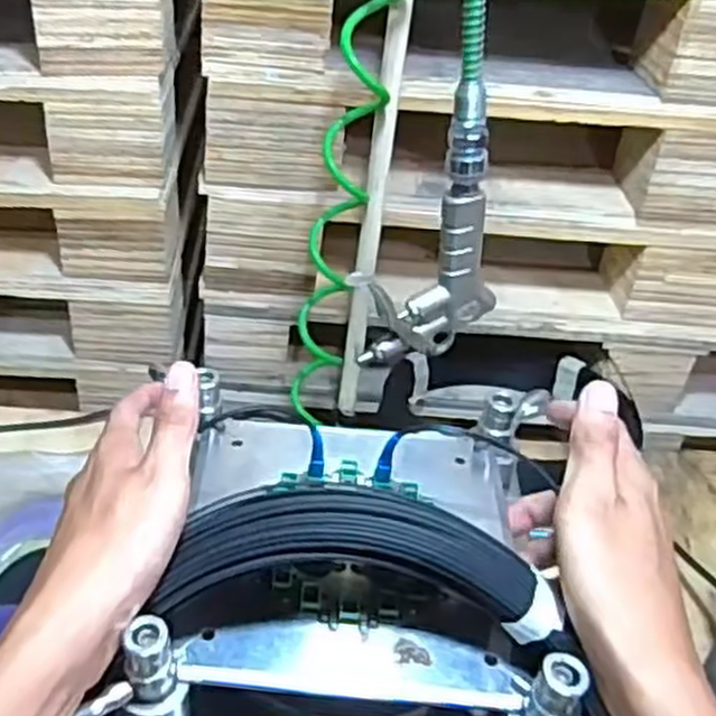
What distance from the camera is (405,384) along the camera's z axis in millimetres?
999

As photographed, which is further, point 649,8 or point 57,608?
point 649,8

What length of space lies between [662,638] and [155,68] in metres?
0.68

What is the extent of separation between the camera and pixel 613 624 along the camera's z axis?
373 mm

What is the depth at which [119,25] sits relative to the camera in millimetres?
789

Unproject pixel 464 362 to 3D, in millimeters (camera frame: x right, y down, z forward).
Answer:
(122, 3, 1043)

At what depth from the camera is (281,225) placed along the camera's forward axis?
90.5 centimetres

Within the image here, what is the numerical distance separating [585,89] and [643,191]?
0.13 m

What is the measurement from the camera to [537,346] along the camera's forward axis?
106.1 cm

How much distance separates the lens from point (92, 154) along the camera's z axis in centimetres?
85.4

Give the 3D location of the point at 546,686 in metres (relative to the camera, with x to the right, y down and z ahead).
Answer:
(0.077, 0.136, 0.380)

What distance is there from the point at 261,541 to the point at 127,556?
0.218ft

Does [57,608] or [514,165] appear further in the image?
[514,165]

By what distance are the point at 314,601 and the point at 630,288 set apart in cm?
64.8

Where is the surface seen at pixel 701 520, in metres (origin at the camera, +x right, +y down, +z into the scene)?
(0.327, 0.153, 0.883)

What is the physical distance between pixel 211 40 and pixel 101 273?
31.2 centimetres

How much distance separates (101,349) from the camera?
101.7cm

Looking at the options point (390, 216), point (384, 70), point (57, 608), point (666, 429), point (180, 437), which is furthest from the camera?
point (666, 429)

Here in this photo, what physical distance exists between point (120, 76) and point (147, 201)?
0.14m

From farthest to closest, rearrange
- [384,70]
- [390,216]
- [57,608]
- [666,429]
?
[666,429] → [390,216] → [384,70] → [57,608]

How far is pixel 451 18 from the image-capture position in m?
1.09

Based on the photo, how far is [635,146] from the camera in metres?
0.92

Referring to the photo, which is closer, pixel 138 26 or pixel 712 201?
pixel 138 26
